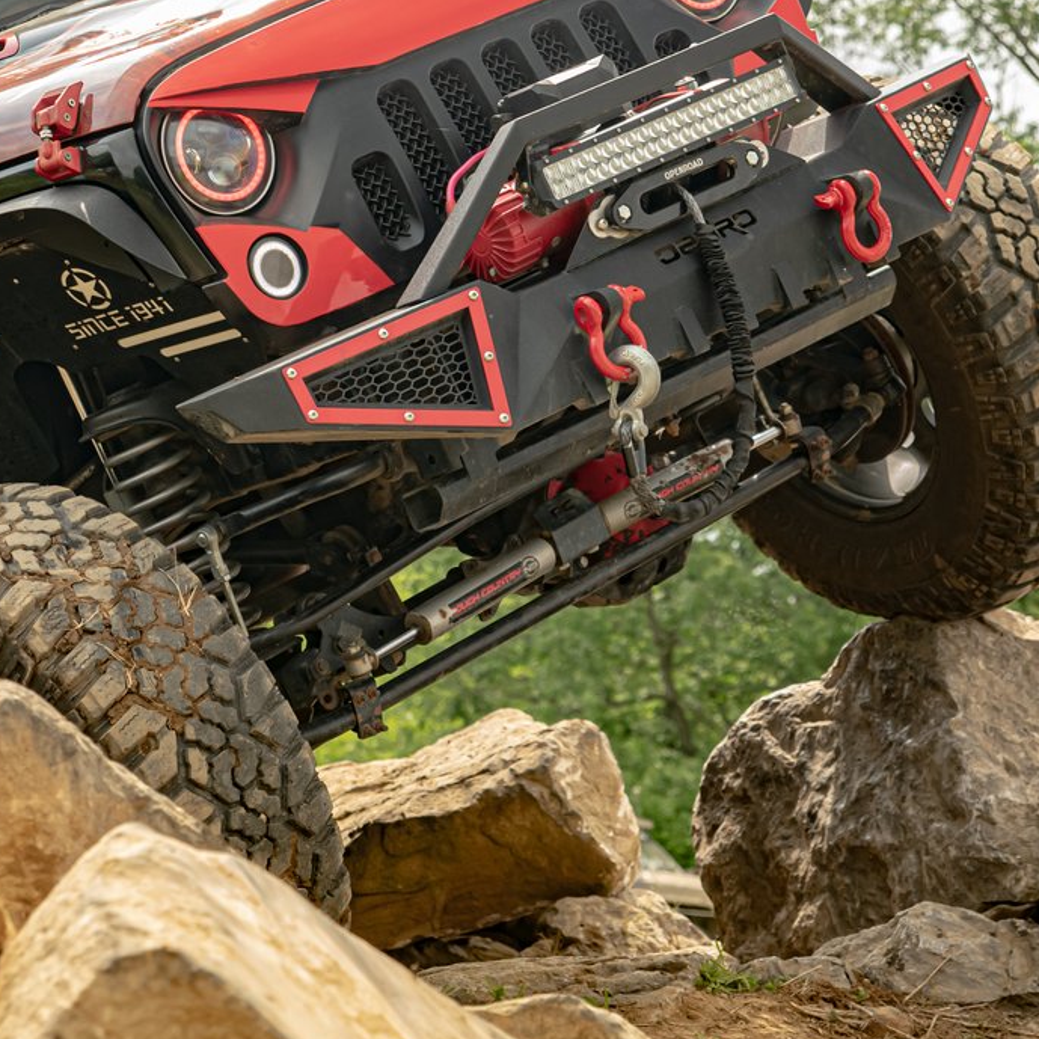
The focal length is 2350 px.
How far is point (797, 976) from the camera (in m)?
5.73
